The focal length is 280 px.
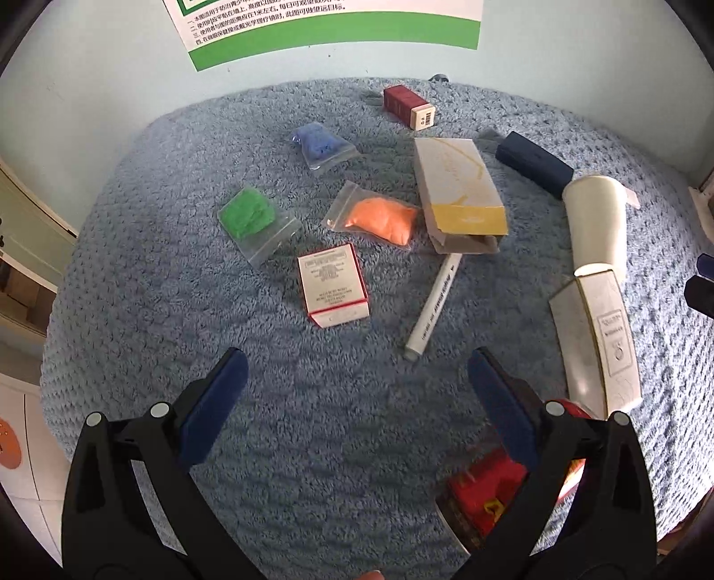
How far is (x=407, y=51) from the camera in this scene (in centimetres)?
30.6

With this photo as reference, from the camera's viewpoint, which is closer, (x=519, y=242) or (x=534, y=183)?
(x=519, y=242)

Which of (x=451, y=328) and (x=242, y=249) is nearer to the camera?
(x=451, y=328)

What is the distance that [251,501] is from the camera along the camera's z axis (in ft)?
0.508

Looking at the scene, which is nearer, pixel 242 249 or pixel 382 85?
pixel 242 249

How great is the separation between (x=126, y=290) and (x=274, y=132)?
0.913ft

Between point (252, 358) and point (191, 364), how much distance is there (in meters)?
0.065

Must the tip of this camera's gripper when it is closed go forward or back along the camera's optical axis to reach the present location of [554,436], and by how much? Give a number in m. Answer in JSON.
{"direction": "back", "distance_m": 0.079}

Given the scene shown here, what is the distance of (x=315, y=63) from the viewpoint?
34.5 cm

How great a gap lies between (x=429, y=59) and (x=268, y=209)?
0.340 m

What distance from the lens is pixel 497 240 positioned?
0.194 meters

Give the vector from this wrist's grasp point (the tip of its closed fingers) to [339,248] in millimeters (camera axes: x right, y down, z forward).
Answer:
(-13, -56, 58)

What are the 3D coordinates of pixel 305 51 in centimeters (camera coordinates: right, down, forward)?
(-8.6, -36.8, 32.4)

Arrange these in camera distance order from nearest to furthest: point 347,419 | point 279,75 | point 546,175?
point 347,419, point 546,175, point 279,75

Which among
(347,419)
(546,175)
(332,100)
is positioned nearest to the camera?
(347,419)

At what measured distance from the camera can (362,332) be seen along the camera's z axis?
0.668 feet

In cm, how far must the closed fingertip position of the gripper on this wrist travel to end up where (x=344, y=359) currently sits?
7.1

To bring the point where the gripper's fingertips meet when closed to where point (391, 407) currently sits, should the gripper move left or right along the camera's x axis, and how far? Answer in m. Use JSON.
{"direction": "right", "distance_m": 0.023}

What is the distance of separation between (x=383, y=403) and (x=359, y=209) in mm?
155

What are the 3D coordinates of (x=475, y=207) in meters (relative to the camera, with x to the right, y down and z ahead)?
(0.087, -0.054, 0.187)

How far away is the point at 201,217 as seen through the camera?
272mm

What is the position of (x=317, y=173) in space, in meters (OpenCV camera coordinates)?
(-0.042, -0.109, 0.266)

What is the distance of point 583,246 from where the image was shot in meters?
0.176

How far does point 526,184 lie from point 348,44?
33.1 centimetres

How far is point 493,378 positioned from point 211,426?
100mm

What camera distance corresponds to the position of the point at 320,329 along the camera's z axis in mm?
208

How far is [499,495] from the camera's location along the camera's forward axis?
9.9 centimetres
